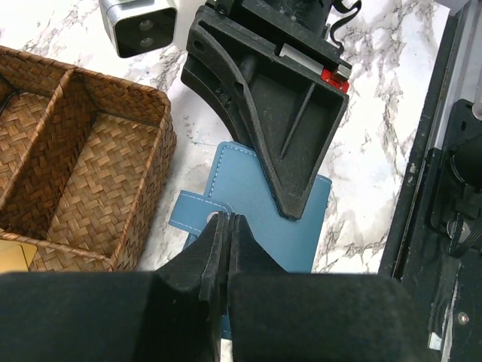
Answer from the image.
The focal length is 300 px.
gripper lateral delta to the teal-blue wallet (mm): right 3
